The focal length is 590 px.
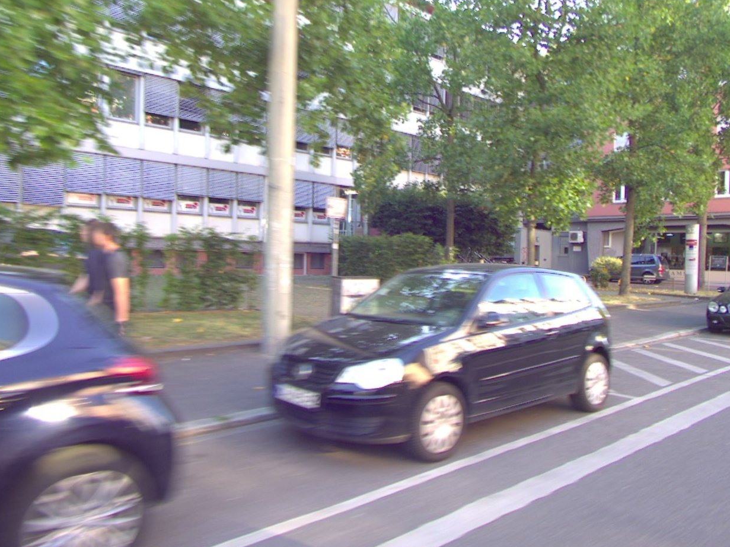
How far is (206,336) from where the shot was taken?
28.9ft

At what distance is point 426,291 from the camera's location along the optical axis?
5.30 metres

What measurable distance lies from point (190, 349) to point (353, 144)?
24.0 ft

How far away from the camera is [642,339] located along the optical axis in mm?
11717

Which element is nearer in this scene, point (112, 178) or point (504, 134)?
point (504, 134)

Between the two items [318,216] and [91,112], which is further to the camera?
[318,216]

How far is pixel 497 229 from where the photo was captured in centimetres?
2529

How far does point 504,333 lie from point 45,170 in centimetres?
2001

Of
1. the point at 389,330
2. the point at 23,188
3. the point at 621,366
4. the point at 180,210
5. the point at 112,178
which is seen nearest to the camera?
the point at 389,330

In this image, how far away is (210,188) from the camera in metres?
24.7

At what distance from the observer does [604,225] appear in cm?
3795

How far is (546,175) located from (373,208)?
805 cm

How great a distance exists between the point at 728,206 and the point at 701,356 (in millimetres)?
27634

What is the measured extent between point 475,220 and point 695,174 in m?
8.52

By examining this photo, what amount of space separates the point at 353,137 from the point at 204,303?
16.4 ft

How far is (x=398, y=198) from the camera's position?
84.5 ft

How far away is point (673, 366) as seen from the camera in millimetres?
8731

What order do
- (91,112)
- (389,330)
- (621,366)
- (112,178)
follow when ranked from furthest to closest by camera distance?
(112,178)
(621,366)
(91,112)
(389,330)

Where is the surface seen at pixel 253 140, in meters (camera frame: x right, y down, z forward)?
(-1.73, -1.98, 8.95)

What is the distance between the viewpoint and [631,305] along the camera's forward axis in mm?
17691

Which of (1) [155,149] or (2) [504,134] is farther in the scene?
(1) [155,149]

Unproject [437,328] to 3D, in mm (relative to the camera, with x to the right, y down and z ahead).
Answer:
(558, 409, 4628)

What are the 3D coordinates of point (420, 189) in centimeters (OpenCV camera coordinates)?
(241, -357, 2601)
